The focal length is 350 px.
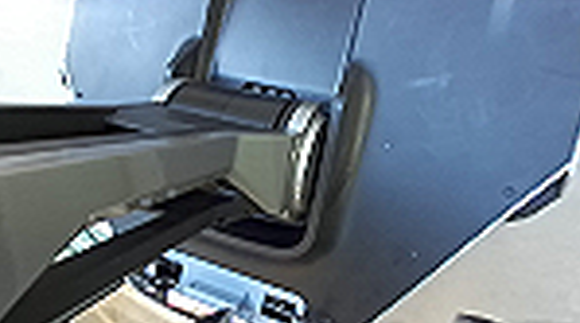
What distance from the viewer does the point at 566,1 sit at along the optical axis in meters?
0.316

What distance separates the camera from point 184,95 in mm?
373

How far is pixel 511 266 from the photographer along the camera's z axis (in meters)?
0.591

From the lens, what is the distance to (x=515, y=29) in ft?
1.087

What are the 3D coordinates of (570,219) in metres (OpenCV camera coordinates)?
(0.446, 0.093, 0.552)

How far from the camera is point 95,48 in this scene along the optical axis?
19.71 inches

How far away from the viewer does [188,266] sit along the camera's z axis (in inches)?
18.26

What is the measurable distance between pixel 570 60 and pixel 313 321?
0.371 m

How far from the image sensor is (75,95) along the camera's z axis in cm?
52.4

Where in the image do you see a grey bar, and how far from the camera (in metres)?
[114, 177], 0.154 metres

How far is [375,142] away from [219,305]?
27.4 centimetres

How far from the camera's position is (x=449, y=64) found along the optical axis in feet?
1.151

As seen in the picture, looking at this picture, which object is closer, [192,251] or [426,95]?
[426,95]

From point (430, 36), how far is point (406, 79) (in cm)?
4.8

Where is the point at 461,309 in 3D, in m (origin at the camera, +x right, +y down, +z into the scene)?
(0.311, 0.269, 0.632)

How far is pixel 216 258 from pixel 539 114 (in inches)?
15.23

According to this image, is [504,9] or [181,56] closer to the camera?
[504,9]
